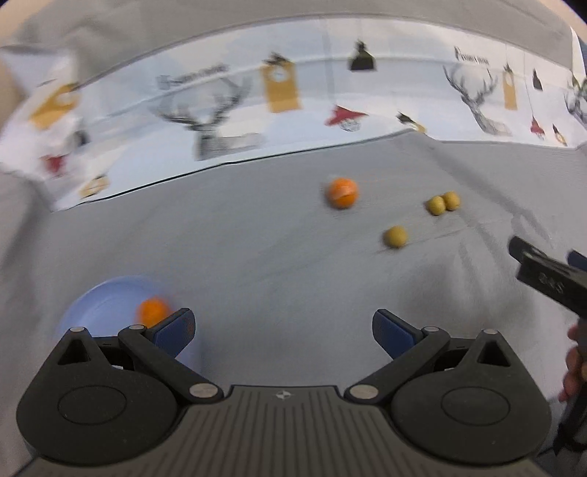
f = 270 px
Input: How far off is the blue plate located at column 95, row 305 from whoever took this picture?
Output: 10.5 in.
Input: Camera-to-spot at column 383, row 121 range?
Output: 17.5 in.
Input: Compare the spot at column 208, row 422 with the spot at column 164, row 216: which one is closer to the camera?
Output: The spot at column 208, row 422.
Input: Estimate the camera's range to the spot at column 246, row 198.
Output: 14.4 in.
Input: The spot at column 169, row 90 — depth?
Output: 16.3 in.
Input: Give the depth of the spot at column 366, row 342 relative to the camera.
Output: 9.8 in.
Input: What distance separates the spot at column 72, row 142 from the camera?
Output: 15.3 in.
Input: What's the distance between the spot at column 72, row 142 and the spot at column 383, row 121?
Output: 24.0 in.
